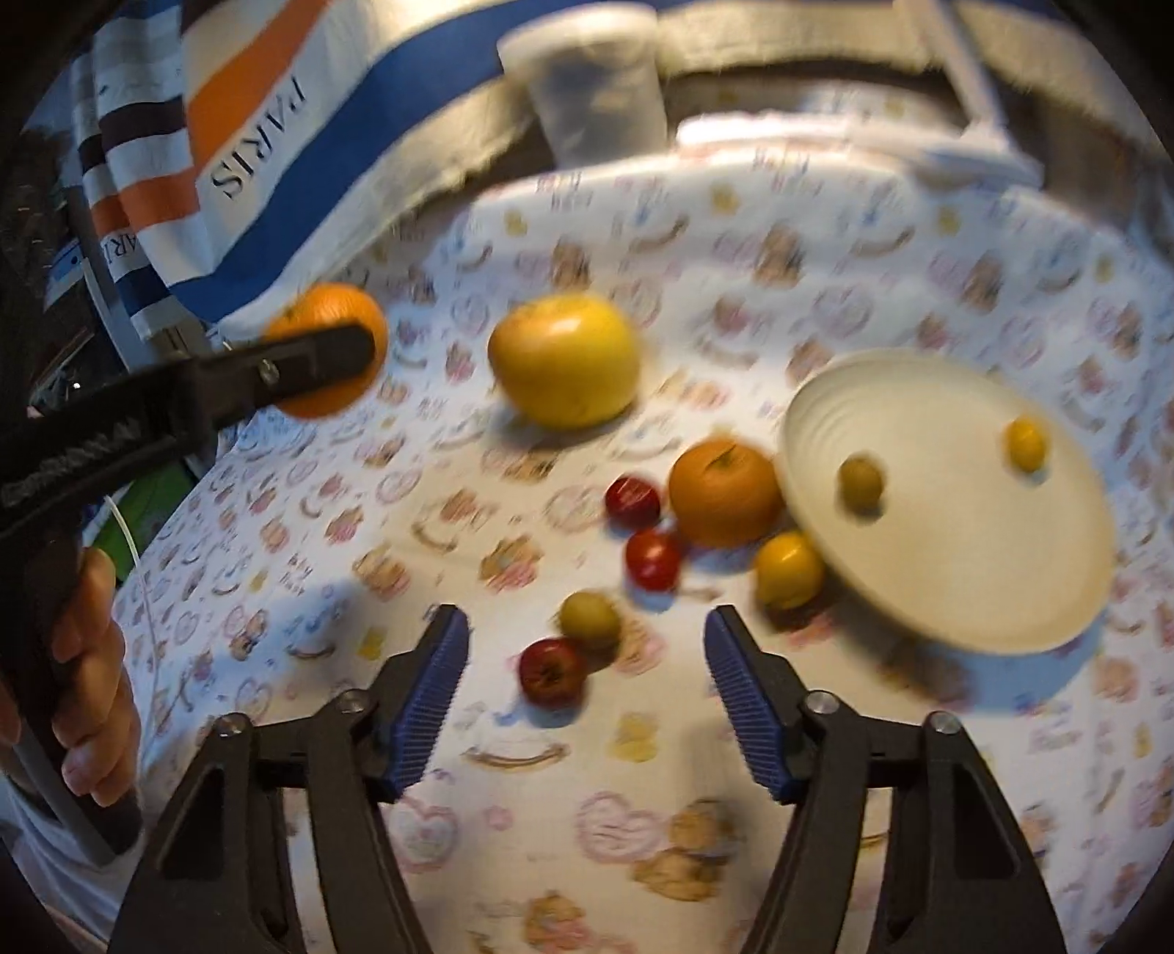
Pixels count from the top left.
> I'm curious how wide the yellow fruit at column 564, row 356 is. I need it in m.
about 0.083 m
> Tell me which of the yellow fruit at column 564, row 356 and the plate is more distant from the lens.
the yellow fruit
